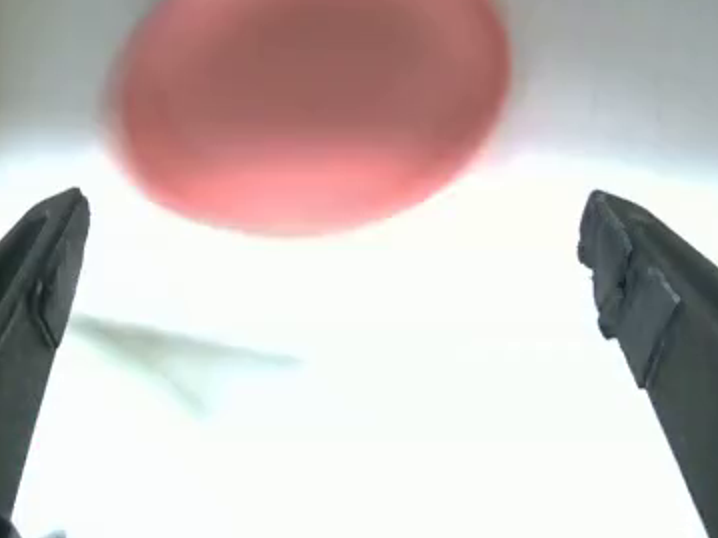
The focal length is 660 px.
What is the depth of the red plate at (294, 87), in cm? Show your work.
Actual size ≈ 16.3 cm
Opposite edges: (119, 138), (503, 28)
Apparent size = √((503 − 119)² + (138 − 28)²) = 399 px
Distance = focal length × actual size ÷ apparent size = 660 × 16.3 ÷ 399 = 27.0 cm
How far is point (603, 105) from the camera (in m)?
0.230
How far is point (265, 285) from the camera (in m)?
0.238
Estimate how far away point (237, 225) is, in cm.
25.4
